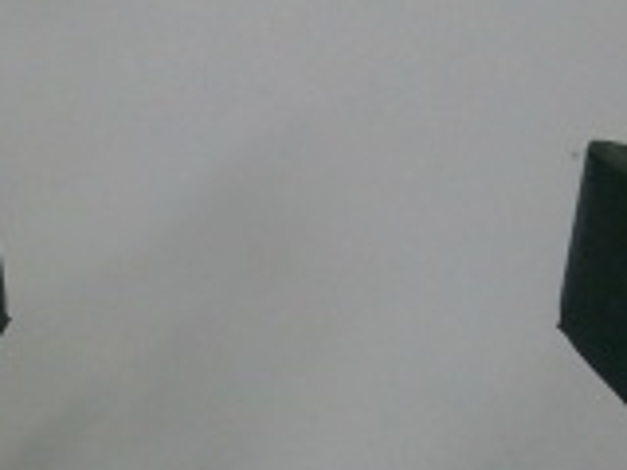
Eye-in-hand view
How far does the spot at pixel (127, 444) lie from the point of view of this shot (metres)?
0.149 metres
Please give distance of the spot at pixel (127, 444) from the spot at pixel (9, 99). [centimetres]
7.6 centimetres
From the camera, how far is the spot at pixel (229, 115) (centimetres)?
18.9 centimetres
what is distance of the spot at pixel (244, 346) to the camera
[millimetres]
165 millimetres
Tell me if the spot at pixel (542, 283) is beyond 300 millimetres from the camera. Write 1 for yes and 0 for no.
0
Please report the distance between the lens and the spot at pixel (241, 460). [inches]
6.1 inches
